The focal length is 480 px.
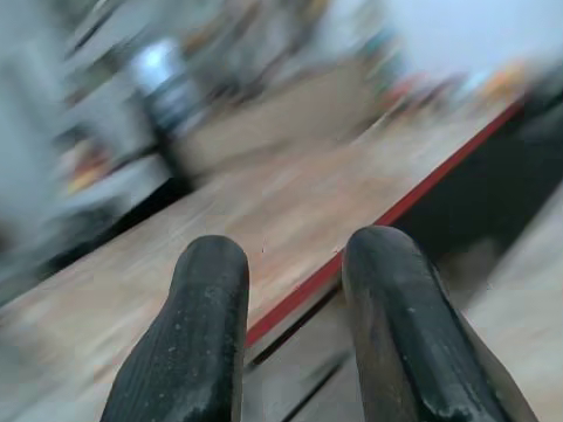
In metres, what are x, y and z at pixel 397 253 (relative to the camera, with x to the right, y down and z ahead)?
(0.021, 0.008, 0.090)

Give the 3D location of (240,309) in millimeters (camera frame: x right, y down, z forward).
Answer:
(-7, 16, 75)

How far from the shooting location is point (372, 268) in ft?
0.281

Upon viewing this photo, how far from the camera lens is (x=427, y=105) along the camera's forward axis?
116.3 cm

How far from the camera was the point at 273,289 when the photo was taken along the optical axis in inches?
22.65

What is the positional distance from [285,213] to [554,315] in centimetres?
55.6

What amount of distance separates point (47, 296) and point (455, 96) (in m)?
0.964

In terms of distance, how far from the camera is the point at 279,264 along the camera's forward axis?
642mm

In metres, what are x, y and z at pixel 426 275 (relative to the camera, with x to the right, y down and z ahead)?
(0.024, 0.011, 0.081)

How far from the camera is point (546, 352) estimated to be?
29.6 centimetres

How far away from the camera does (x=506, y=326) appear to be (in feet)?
1.091

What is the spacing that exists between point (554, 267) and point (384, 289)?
0.366 metres

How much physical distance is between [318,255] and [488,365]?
559mm

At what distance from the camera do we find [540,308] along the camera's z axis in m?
0.339

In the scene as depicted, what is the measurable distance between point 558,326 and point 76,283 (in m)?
0.849

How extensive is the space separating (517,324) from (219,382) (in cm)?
32.6

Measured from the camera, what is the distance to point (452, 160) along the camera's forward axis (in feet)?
2.579

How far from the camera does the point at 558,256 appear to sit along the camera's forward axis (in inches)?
15.58
